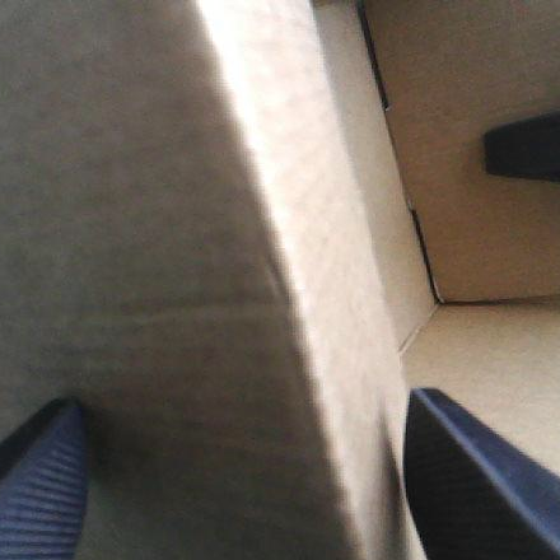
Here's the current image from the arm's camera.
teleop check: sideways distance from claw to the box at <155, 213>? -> Left by 13 millimetres.
